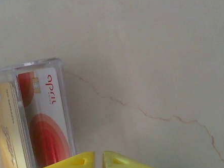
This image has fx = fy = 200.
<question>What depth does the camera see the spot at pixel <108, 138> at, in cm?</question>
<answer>19.0</answer>
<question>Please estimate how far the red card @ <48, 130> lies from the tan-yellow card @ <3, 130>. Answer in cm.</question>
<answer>4.7</answer>
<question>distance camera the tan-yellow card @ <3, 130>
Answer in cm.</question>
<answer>15.0</answer>
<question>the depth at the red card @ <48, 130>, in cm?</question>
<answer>13.2</answer>
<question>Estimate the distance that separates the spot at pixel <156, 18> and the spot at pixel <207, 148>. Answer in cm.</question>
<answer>13.6</answer>
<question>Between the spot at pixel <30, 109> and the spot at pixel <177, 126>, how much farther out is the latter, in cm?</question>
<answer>6.2</answer>
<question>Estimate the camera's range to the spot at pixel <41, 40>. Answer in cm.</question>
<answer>17.6</answer>
